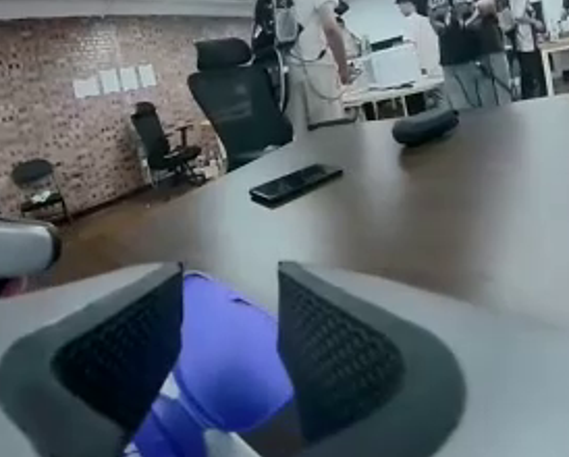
The nearer to the camera, of pixel (364, 111) and pixel (179, 90), is pixel (364, 111).
Seen from the camera, pixel (52, 1) lies at a depth of 2.22 m.
The distance between the lens and pixel (258, 239) is 0.42 m.
The distance separating pixel (94, 46) and pixel (52, 1) is roughly 0.76 m.
Ranking pixel (235, 98) and pixel (94, 46) by depth, the farther comes out as pixel (94, 46).
